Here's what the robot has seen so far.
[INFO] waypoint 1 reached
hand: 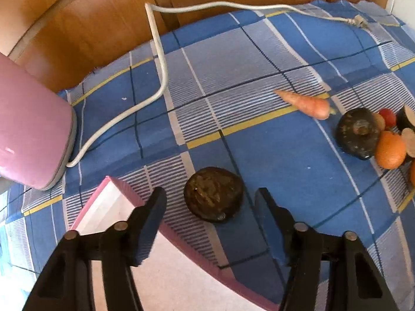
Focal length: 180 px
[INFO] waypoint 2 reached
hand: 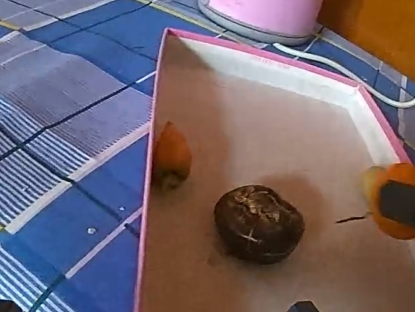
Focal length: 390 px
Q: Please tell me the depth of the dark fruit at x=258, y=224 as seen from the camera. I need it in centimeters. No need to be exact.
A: Roughly 17 centimetres from the viewpoint.
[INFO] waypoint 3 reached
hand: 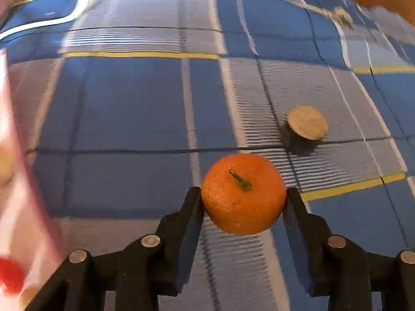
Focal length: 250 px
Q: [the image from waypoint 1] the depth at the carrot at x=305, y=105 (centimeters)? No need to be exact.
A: Looks like 15 centimetres.
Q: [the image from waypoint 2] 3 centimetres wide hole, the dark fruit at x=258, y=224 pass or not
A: no
